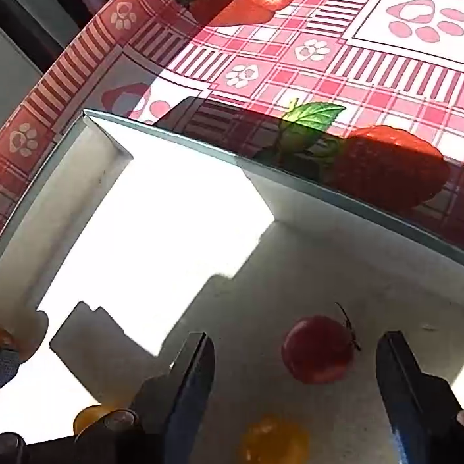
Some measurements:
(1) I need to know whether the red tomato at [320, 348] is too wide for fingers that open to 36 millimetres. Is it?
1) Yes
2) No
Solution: 2)
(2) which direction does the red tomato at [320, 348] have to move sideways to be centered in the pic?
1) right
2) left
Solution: 2)
